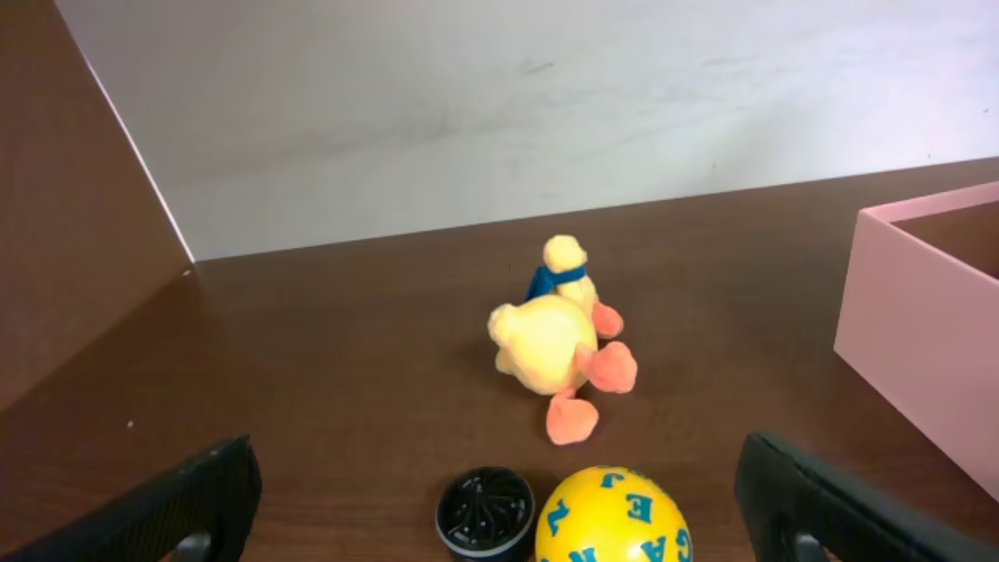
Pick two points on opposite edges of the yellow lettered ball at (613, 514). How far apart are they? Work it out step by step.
Actual size ~ 6.0 cm
Edge pixels: (540, 514), (681, 514)
Apparent size = 681 - 540 = 141 px
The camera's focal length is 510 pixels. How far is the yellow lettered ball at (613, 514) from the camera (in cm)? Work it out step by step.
Depth = focal length * actual size / apparent size = 510 * 6.0 / 141 = 21.7 cm
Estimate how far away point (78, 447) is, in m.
0.404
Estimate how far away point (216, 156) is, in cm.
64.5
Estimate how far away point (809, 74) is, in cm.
52.4
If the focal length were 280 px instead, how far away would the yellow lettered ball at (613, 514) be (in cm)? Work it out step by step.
Depth = focal length * actual size / apparent size = 280 * 6.0 / 141 = 11.9 cm
